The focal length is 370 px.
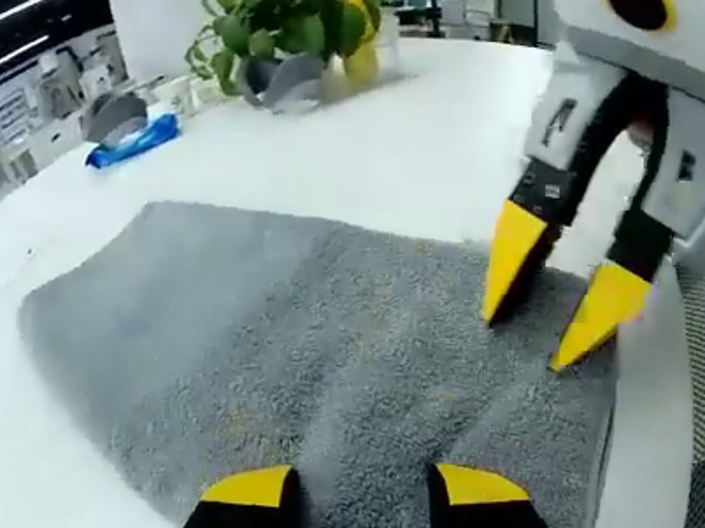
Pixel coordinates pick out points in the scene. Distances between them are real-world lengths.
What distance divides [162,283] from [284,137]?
0.883 feet

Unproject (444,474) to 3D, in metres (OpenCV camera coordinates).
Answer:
(0.027, 0.062, 0.095)

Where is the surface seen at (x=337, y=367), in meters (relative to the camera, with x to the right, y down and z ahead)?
(-0.006, 0.041, 0.145)

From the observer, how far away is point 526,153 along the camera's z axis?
142mm

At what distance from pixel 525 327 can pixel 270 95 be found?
19.18 inches

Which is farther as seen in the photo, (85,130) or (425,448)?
(85,130)

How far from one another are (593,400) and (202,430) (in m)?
0.160

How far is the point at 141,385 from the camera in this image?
150 millimetres

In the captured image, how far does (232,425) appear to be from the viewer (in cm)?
13.0

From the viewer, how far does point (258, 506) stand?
80 millimetres

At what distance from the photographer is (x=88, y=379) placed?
0.536 feet

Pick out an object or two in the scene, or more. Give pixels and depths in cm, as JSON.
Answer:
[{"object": "gray towel", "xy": [306, 348], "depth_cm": 15.7}, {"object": "potted plant", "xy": [281, 18], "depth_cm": 50.5}]

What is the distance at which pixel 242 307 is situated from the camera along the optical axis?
0.180 meters

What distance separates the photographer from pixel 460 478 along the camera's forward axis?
9.1cm

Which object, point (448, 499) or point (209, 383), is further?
point (209, 383)

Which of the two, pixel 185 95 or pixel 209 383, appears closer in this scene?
pixel 209 383

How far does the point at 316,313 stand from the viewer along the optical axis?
6.78 inches

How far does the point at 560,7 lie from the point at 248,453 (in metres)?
0.213
